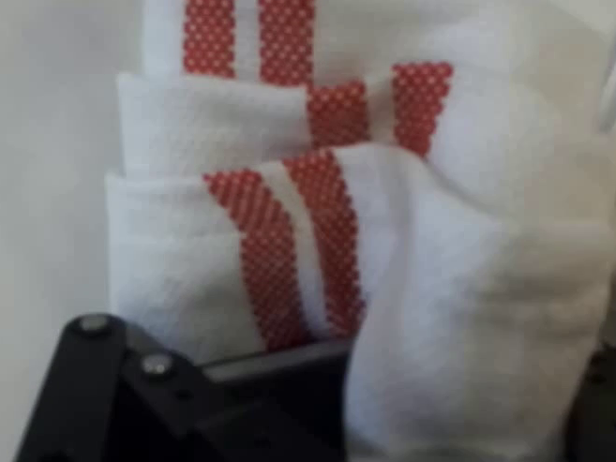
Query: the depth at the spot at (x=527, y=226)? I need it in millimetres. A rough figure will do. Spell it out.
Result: one hundred nine millimetres
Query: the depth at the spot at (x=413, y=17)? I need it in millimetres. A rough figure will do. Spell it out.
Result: one hundred twenty-eight millimetres
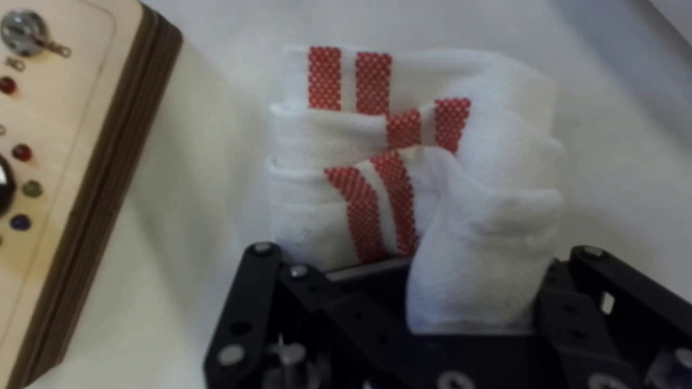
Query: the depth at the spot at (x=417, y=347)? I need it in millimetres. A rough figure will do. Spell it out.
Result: eighty-two millimetres
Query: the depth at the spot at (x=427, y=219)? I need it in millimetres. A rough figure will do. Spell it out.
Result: one hundred thirty-one millimetres
